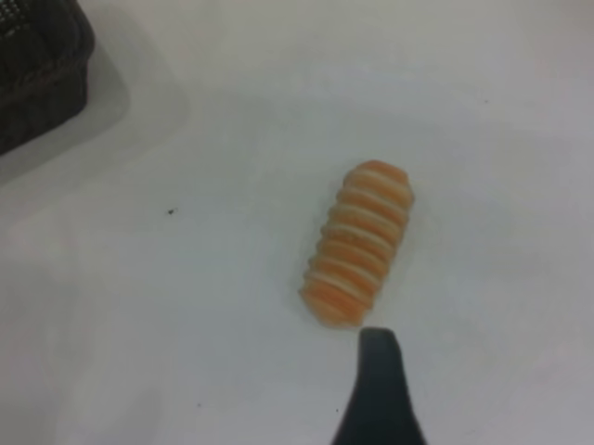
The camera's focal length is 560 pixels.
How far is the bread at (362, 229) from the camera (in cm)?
47.9
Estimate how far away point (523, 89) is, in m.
0.54
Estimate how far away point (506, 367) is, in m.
0.44
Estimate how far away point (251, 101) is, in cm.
55.3
